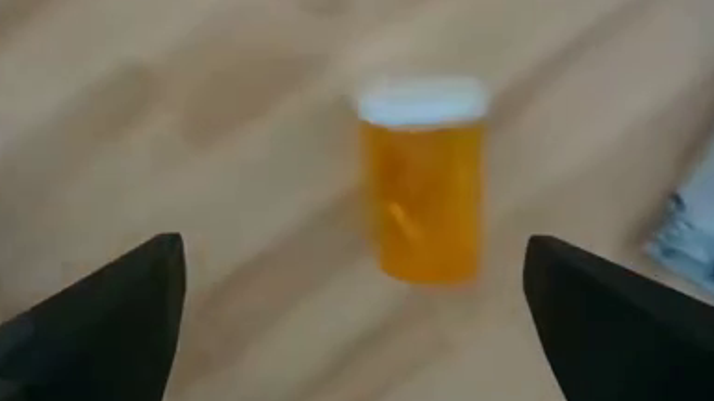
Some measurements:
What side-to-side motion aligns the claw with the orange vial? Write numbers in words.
three centimetres right
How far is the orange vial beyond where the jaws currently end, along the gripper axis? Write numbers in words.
eleven centimetres
